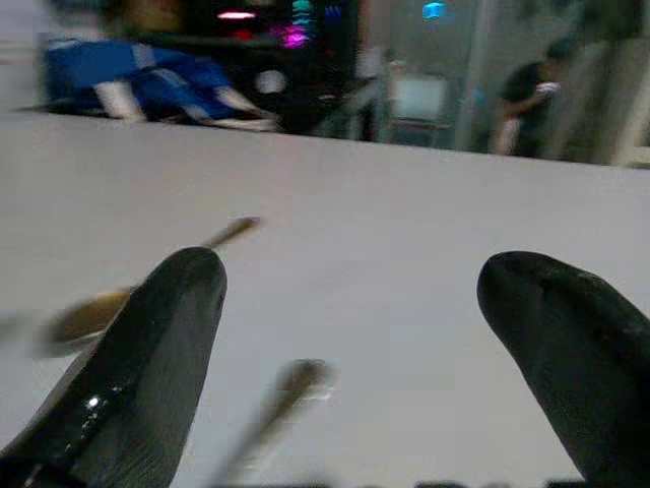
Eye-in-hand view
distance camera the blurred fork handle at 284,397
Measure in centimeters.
20.1 cm.
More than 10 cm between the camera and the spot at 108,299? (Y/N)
Y.
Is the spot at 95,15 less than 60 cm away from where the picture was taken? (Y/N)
N.
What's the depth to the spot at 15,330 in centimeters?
23.6 cm.
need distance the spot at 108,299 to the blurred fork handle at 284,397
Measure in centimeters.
14.1 cm.
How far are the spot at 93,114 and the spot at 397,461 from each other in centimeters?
92.9 cm.
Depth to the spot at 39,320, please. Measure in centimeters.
24.4 cm.
